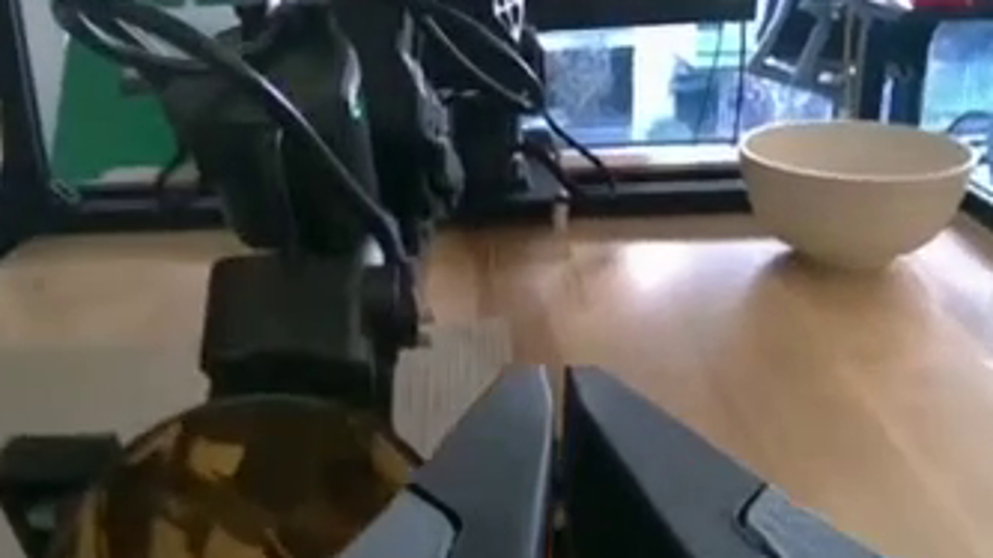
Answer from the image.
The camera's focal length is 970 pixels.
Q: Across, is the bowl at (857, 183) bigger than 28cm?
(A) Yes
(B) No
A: B
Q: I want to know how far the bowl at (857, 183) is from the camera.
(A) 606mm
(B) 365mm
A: A
